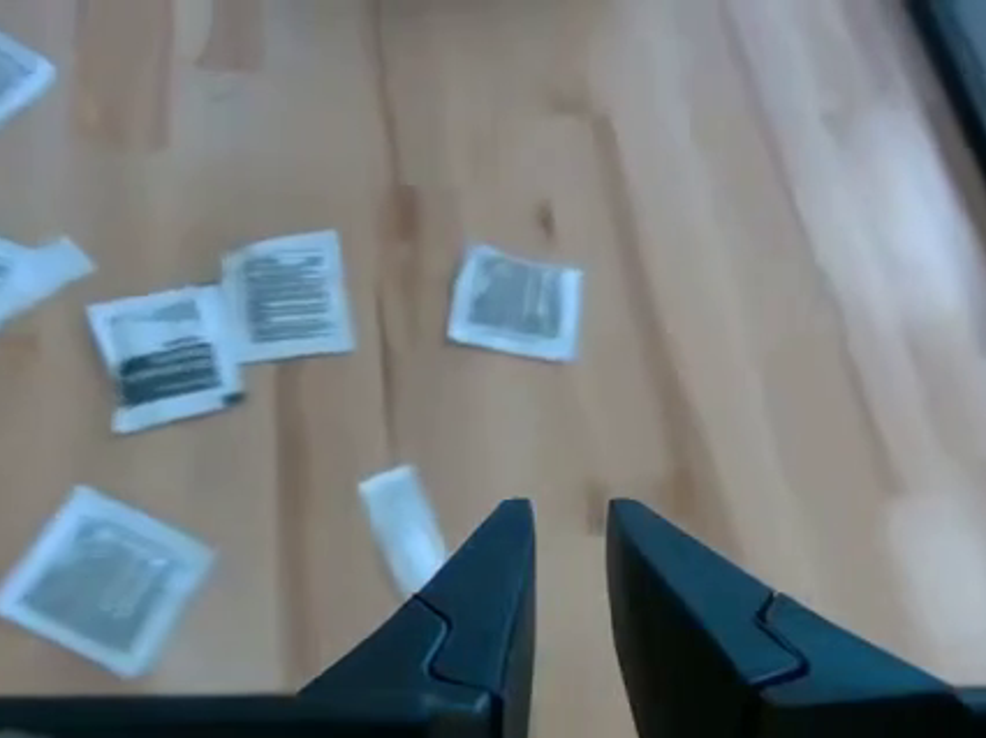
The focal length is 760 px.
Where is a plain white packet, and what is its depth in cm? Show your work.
Pixel: (396, 507)
Edges: (379, 541), (434, 517)
Span in the image = √((434 − 379)² + (541 − 517)²) = 60 px
Real span ≈ 2.3 cm
Distance from the camera = focal length × real span / span in the image = 760 × 2.3 / 60 = 29.1 cm
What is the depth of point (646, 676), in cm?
8.8
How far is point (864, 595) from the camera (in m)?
0.326
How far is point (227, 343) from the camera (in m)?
0.307
